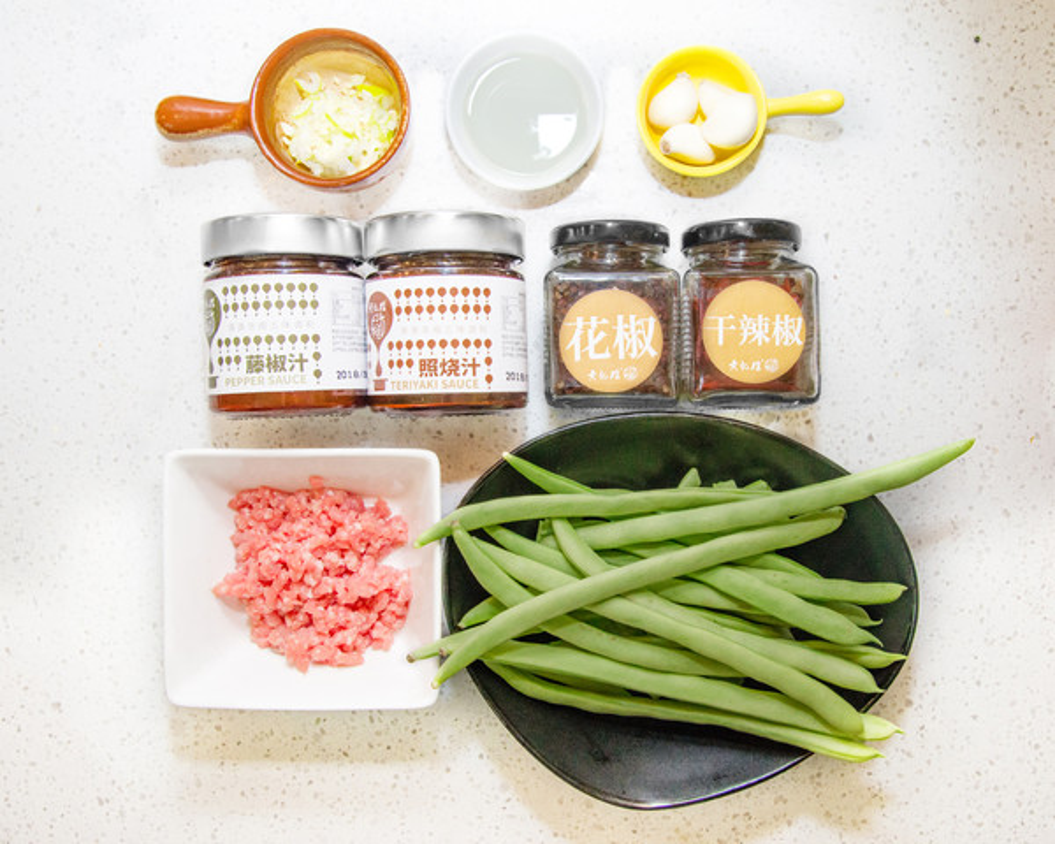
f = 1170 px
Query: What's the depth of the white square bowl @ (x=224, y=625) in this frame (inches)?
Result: 21.2 inches.
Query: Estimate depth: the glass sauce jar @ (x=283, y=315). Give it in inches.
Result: 19.6 inches.
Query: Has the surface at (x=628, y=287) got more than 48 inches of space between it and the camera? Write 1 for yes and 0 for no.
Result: 0
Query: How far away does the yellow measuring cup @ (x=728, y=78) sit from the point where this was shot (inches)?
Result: 21.8 inches.
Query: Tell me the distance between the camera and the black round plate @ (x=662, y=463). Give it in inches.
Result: 20.7 inches.
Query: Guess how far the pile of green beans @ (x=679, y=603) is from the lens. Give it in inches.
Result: 19.8 inches.
